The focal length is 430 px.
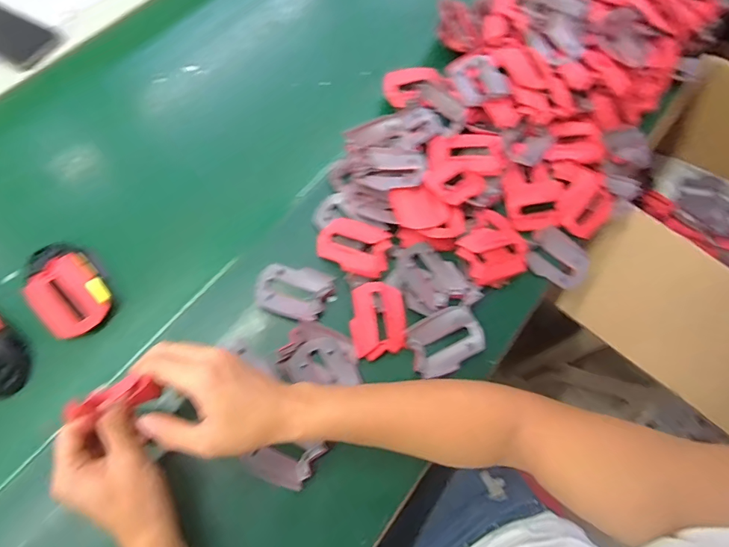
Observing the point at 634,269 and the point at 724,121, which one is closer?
the point at 634,269

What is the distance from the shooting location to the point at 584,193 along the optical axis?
1.763ft

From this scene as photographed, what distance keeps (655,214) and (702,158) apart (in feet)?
0.628

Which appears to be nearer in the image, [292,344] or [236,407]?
[236,407]

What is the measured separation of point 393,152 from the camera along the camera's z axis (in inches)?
20.60

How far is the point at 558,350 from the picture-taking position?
1052mm

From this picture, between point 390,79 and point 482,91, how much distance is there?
12.0 cm

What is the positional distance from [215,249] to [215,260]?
0.028 m

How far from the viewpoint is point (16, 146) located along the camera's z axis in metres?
0.783

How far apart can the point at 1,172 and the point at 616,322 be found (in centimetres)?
104.0

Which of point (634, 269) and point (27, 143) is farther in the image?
point (27, 143)

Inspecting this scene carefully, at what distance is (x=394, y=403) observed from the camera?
0.377 meters

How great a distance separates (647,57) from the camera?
605 millimetres

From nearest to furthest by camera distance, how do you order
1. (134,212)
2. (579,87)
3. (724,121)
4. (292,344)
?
(292,344) → (579,87) → (724,121) → (134,212)

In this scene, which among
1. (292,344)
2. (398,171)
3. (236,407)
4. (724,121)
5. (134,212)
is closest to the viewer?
(236,407)

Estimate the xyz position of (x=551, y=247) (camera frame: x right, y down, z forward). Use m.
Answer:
(0.225, -0.031, 0.526)

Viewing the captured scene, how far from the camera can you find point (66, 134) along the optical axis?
0.840 m

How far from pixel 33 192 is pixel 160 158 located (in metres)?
0.259

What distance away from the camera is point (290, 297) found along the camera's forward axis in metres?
0.475

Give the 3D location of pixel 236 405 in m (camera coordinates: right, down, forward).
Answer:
(-0.100, 0.103, 0.333)

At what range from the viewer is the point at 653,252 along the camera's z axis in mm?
586

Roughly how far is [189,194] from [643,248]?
0.919 meters

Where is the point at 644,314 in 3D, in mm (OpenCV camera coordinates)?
(372, 54, 586)
